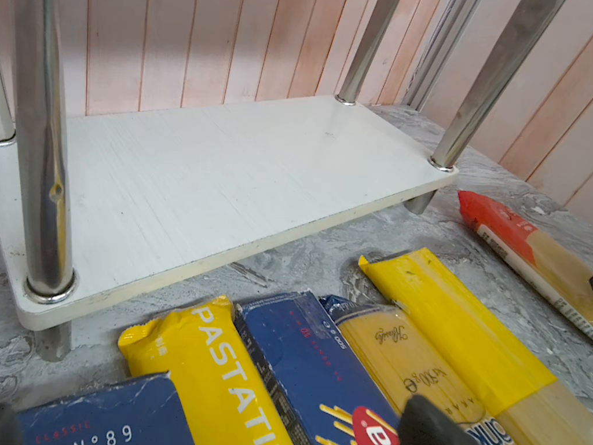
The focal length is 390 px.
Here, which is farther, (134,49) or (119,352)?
(134,49)

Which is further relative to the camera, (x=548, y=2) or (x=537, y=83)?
(x=537, y=83)

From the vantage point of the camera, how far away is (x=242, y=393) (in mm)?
245

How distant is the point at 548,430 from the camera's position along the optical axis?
1.102ft

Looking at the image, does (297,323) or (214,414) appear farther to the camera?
(297,323)

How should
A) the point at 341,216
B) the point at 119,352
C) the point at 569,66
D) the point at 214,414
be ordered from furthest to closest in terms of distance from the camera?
the point at 569,66 → the point at 341,216 → the point at 119,352 → the point at 214,414

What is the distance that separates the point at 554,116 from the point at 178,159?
711 millimetres

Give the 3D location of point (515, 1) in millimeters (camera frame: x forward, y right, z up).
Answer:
(786, 379, 375)

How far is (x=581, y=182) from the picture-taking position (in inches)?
30.75

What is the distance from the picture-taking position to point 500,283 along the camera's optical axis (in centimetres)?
50.9

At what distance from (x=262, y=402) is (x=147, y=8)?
17.90 inches

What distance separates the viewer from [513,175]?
846 millimetres

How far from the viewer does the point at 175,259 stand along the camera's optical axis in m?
0.26

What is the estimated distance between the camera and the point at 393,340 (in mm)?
341

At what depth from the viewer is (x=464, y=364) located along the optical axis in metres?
0.36

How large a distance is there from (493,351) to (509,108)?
1.944 feet

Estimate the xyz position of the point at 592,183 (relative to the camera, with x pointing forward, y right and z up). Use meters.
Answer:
(0.770, 0.471, 0.066)

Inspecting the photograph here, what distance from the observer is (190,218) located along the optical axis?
0.962 feet

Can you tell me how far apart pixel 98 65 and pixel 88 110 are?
2.44 inches

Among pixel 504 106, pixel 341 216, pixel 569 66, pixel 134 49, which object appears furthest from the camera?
pixel 504 106

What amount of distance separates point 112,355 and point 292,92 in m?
0.57

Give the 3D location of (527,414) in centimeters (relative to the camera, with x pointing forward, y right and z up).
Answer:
(34.1, 16.3, -13.0)

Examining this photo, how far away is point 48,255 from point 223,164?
20.0 cm
